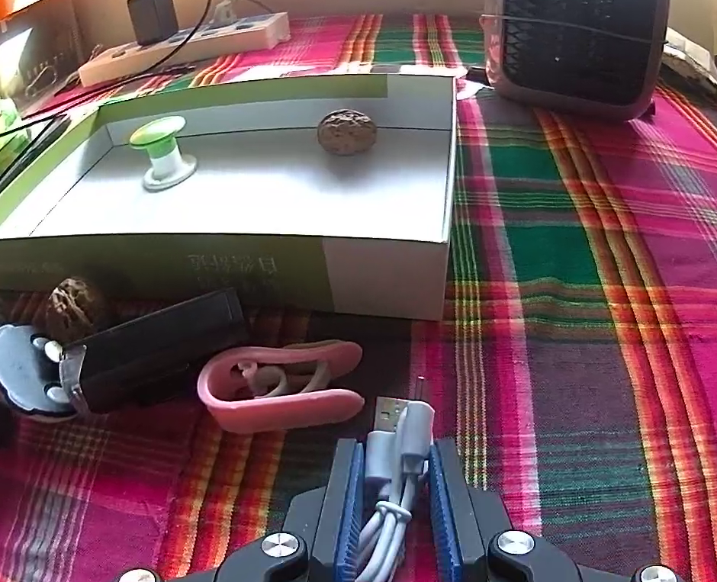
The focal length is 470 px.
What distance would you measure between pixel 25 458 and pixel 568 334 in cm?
20.5

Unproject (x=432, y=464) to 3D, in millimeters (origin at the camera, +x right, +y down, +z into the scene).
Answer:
(18, 42, 107)

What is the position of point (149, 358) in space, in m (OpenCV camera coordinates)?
(-0.064, 0.019, 0.132)

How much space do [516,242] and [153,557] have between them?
177mm

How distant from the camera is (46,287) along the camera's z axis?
7.46 inches

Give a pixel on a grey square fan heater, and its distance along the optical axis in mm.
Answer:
(577, 22), 228 mm

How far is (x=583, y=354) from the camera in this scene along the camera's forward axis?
147mm

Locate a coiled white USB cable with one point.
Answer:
(390,510)

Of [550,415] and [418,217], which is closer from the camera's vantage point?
[550,415]

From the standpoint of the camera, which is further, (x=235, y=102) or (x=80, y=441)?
(x=235, y=102)

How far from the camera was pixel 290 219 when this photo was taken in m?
0.21

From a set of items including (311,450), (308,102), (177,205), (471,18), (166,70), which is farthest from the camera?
(471,18)

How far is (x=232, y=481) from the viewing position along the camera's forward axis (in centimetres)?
12.6

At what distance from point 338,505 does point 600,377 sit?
0.10 metres

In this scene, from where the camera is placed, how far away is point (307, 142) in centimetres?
25.7

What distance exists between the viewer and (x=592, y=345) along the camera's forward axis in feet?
0.49

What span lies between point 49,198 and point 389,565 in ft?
0.91

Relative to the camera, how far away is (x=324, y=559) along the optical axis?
71 mm

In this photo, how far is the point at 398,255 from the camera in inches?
5.53
